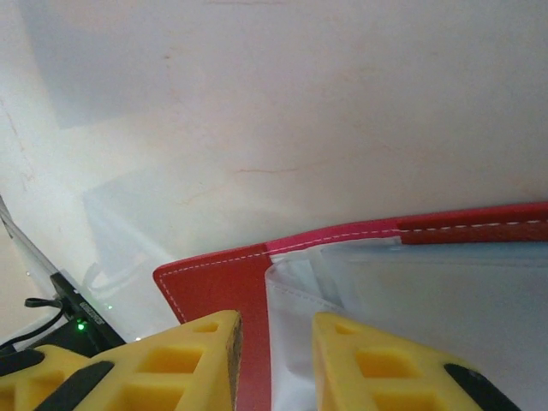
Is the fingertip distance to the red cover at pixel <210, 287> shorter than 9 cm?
Yes
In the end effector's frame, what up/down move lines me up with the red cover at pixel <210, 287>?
Down: 2.5 cm
